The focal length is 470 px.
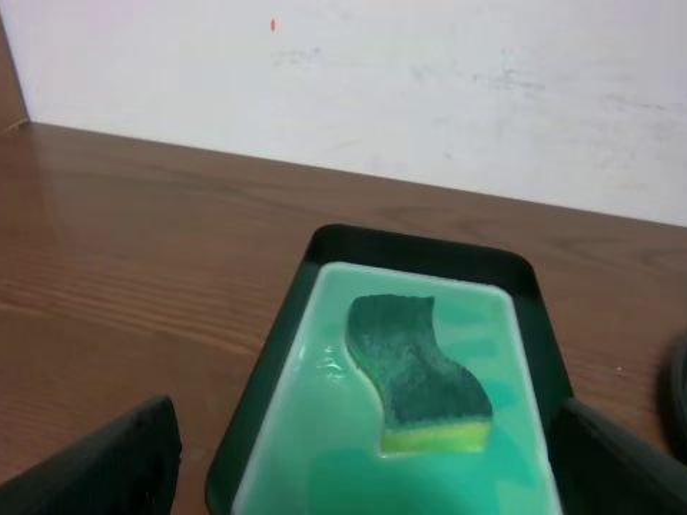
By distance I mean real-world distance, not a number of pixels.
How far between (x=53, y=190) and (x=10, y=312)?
8.07 inches

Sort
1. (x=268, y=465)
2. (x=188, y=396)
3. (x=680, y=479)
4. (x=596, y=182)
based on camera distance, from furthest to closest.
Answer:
(x=596, y=182)
(x=188, y=396)
(x=268, y=465)
(x=680, y=479)

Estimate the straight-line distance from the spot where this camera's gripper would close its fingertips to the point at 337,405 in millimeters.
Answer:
205

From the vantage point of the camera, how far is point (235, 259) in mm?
426

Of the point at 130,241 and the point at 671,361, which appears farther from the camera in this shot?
the point at 130,241

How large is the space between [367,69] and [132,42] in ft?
0.957

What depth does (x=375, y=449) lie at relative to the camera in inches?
10.50

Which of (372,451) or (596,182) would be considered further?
(596,182)

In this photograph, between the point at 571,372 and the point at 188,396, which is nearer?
the point at 188,396

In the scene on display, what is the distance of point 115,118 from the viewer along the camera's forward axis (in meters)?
0.635

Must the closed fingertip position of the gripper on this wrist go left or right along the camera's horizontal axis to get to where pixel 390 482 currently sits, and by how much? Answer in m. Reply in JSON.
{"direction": "right", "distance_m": 0.022}

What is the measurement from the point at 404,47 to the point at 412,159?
5.18 inches

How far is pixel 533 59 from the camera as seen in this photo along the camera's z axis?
50.2 centimetres

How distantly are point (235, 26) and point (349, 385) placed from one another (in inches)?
17.53

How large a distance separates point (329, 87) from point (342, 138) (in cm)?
6.2

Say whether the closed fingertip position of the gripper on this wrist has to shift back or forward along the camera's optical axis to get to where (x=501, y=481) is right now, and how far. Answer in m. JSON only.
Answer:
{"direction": "forward", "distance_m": 0.160}

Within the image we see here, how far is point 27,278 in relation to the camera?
37.9cm

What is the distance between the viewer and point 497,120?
0.542 meters

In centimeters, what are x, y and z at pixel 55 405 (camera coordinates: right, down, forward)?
(-17.1, 8.8, 28.2)

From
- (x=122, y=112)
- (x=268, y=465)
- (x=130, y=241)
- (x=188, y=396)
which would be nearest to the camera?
(x=268, y=465)

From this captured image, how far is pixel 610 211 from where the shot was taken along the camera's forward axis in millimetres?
573

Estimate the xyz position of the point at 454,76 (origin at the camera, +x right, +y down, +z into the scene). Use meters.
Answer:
(0.128, -0.208, 0.526)

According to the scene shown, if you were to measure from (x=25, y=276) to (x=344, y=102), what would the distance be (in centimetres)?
37.5

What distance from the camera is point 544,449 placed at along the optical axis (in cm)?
27.4

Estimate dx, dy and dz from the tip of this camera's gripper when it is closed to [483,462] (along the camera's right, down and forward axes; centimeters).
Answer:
(7.7, 8.5, 16.9)

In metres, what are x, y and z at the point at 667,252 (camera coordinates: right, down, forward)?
(0.368, -0.006, 0.506)

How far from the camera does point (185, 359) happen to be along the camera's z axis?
1.050ft
